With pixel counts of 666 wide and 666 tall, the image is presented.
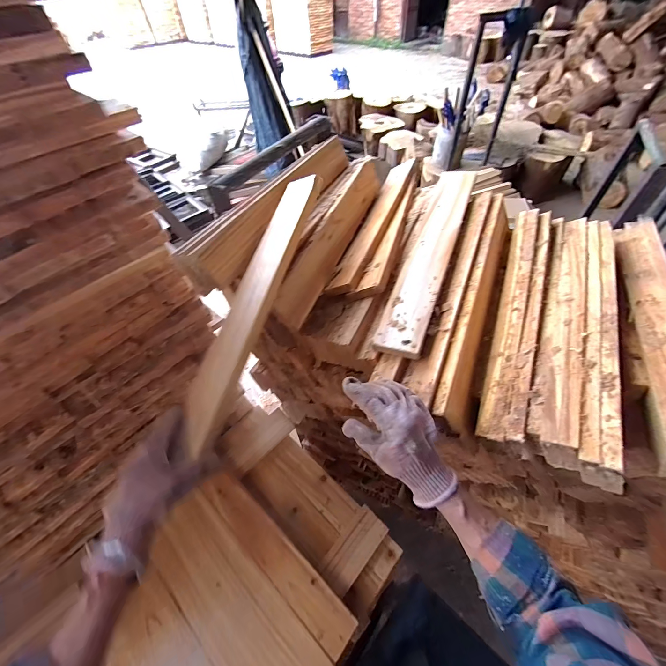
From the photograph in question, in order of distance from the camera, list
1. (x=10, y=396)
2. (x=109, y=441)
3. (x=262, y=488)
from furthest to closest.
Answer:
(x=262, y=488), (x=109, y=441), (x=10, y=396)

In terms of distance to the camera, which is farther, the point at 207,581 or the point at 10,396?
the point at 207,581

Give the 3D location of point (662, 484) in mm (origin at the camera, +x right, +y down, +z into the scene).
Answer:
(547, 251, 522)

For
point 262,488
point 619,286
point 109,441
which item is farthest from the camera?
point 262,488

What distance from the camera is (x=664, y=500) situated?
21.15 inches

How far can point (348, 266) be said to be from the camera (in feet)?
2.005

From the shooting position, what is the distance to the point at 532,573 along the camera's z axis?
1.087 feet

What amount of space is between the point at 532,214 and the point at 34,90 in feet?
2.658

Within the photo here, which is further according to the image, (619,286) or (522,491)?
(522,491)

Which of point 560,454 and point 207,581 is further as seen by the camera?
point 207,581

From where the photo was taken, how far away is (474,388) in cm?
49.2

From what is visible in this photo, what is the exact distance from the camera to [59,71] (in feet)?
1.179

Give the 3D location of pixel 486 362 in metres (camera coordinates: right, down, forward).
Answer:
(0.251, 0.048, 0.514)

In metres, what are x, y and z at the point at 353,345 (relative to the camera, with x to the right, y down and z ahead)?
(0.034, 0.021, 0.517)

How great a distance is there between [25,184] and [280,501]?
2.421 feet

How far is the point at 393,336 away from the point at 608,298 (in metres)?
0.357

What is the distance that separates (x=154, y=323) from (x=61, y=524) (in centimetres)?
44.2

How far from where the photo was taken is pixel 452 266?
57.9 centimetres

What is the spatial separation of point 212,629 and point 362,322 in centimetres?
65.1

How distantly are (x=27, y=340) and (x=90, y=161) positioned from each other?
27.1cm

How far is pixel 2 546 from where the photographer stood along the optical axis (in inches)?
22.46

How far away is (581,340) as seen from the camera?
18.42 inches

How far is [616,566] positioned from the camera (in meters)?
0.680
